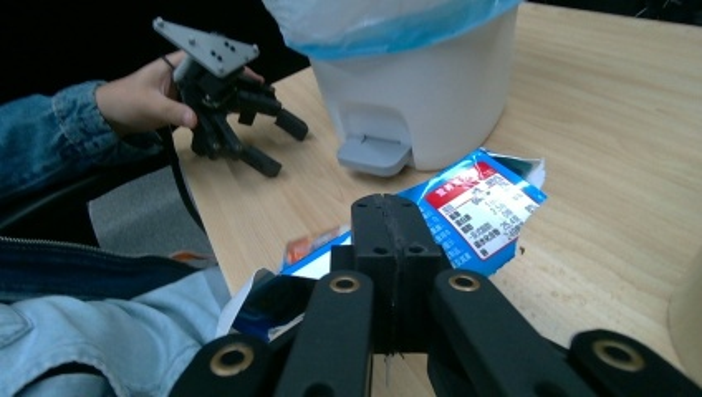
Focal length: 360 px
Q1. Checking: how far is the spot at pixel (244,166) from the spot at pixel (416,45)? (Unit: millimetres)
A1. roughly 255mm

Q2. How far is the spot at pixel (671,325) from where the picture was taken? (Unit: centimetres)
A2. roughly 20.3cm

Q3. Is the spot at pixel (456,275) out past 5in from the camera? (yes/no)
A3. no

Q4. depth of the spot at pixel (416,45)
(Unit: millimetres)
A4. roughly 246mm

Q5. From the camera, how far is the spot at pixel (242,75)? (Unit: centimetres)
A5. roughly 40.4cm

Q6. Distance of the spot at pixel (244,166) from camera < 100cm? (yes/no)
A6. yes

